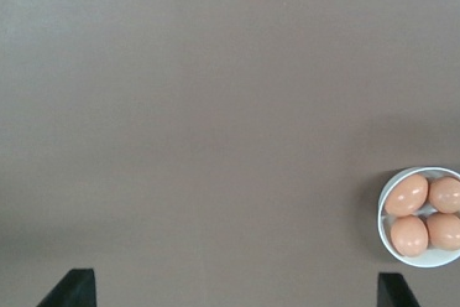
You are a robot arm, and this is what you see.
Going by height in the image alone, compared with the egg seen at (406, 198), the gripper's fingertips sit lower.
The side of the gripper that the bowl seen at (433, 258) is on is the right.
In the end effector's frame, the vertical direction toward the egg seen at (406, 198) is down.
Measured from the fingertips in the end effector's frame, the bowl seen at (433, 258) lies 0.199 m to the right, 0.155 m down and 0.365 m forward.
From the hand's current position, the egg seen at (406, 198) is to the right.
